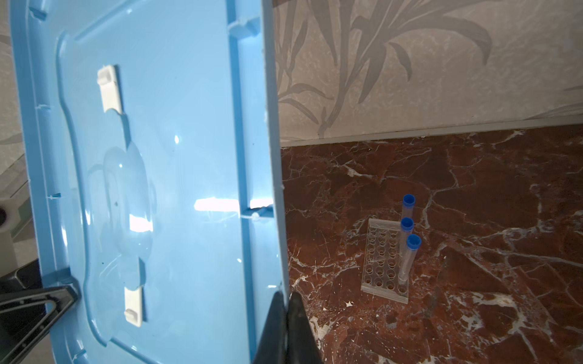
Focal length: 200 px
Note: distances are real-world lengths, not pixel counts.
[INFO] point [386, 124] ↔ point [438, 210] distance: 25.6 cm
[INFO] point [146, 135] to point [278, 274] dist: 11.6 cm
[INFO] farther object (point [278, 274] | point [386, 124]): Point [386, 124]
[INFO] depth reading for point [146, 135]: 13.3 cm
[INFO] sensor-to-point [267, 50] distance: 7.4 cm
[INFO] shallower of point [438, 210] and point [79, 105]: Point [79, 105]
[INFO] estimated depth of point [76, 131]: 16.7 cm
